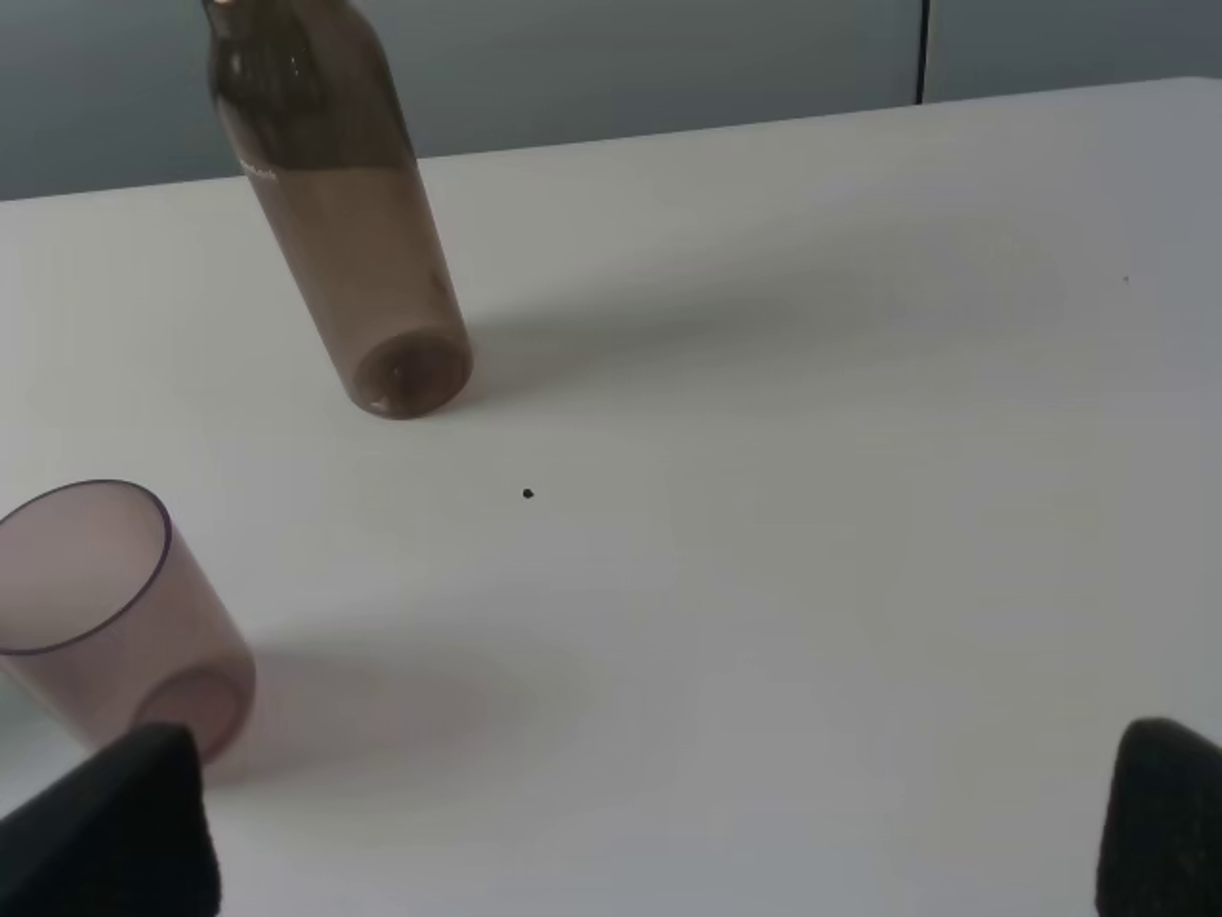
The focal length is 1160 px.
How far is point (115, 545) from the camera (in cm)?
38.7
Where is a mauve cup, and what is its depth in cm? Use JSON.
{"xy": [121, 639], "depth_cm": 33.3}
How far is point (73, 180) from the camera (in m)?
0.83
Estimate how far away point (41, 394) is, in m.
0.56
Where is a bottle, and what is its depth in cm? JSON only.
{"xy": [363, 205], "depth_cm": 44.3}
